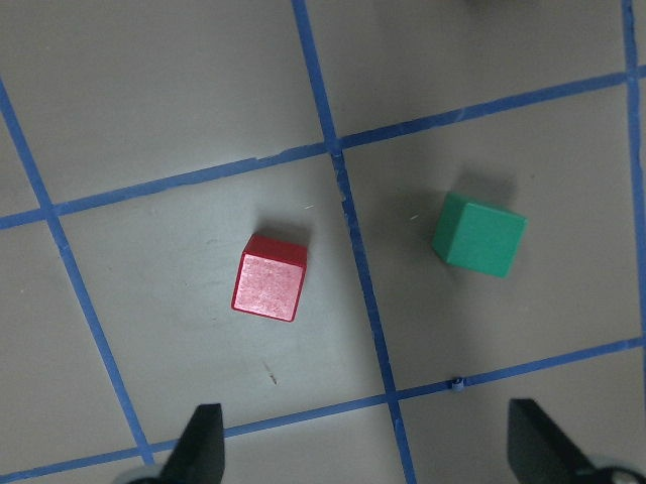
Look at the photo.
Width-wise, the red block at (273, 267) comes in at 4.8 cm.
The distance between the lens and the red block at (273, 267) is 35.0 cm.
